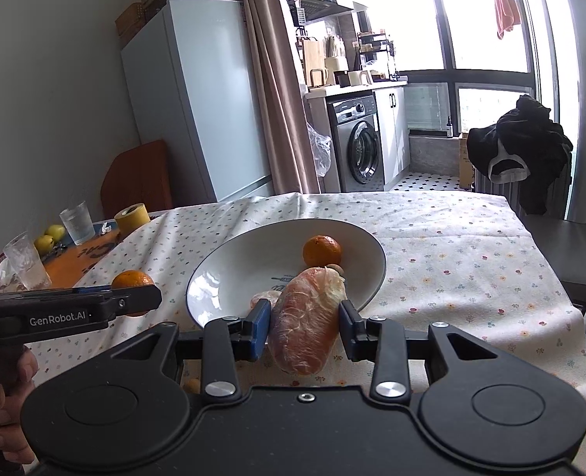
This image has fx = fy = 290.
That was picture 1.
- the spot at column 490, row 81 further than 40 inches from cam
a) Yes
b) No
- a)
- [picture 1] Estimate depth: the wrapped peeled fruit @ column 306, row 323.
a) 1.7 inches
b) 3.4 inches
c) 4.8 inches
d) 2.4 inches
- c)
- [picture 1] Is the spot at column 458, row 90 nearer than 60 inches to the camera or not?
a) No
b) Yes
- a)
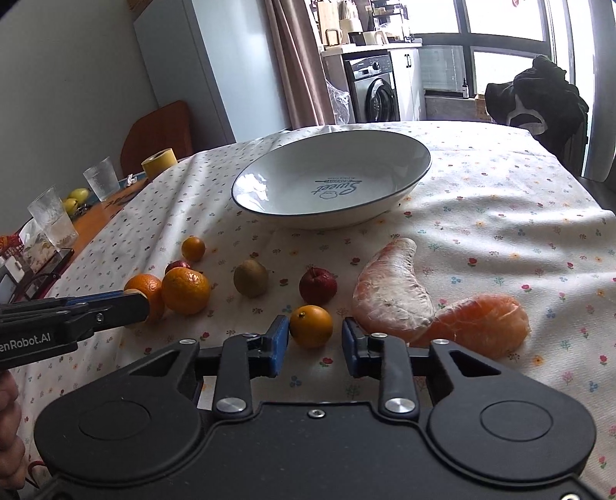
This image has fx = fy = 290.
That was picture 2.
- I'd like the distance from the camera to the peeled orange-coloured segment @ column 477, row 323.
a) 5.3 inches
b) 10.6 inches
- a)
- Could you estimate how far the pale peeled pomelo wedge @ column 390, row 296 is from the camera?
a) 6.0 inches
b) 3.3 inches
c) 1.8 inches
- a)
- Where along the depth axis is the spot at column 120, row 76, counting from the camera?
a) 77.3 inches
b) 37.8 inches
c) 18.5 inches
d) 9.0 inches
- b)
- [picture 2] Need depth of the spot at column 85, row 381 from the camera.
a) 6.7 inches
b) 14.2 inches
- a)
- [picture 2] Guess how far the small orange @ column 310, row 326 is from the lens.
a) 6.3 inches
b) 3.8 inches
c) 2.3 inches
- a)
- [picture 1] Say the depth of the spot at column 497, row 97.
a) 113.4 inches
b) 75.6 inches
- b)
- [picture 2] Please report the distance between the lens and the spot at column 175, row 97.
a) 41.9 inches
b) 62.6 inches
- a)
